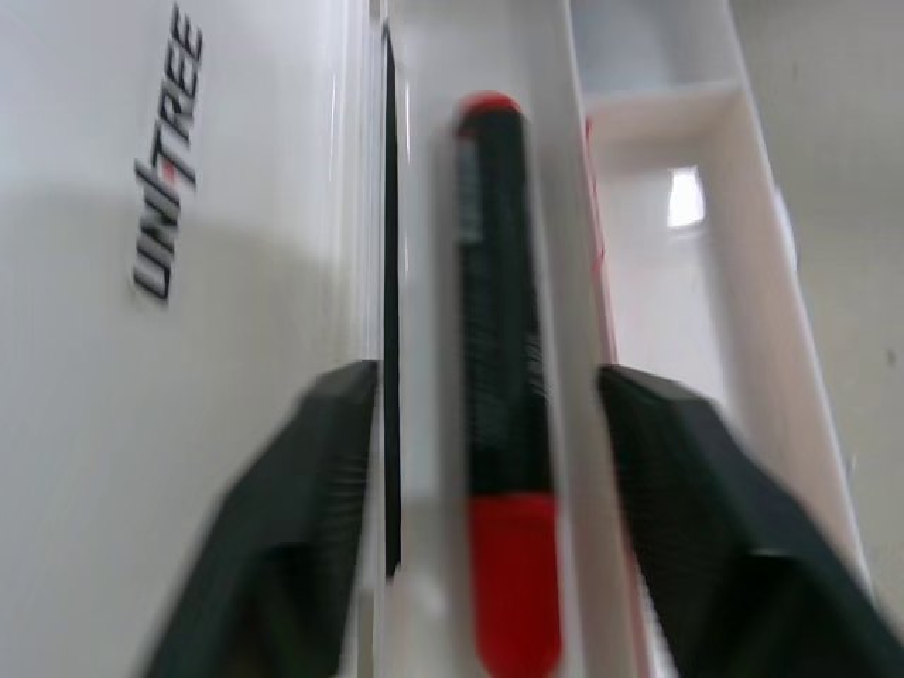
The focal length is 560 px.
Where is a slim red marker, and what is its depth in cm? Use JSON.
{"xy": [510, 479], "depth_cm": 10.6}
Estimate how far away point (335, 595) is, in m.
0.071
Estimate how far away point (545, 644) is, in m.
0.100
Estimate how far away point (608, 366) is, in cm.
11.2
